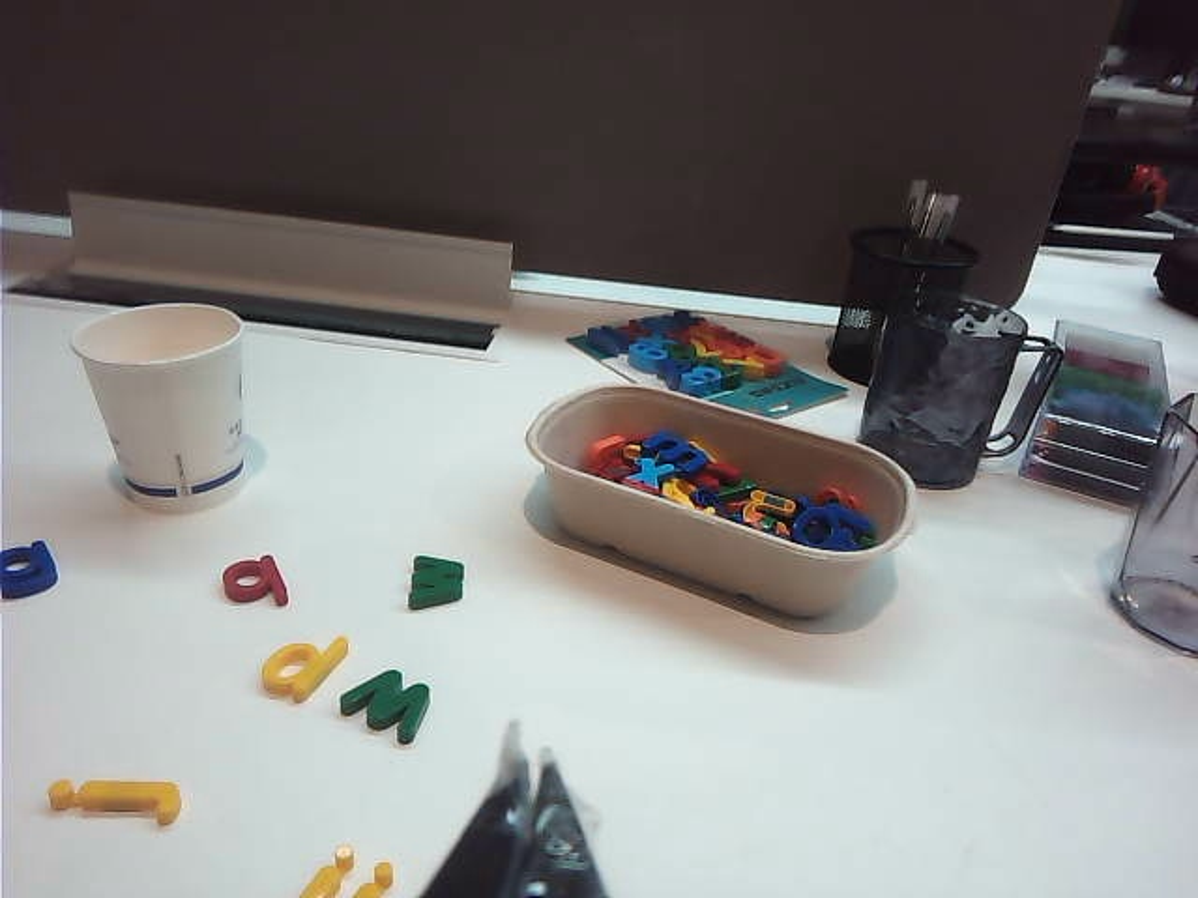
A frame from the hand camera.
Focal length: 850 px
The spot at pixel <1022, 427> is 1.1 inches above the work surface.
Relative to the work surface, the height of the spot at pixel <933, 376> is 2.7 inches.
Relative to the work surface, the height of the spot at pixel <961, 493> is 0.0 inches.
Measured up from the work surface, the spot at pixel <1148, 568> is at 1.1 inches.
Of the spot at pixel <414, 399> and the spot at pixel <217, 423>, the spot at pixel <217, 423> is higher.
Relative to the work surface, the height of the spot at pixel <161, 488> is 0.6 inches.
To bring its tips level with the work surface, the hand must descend 6.8 inches.
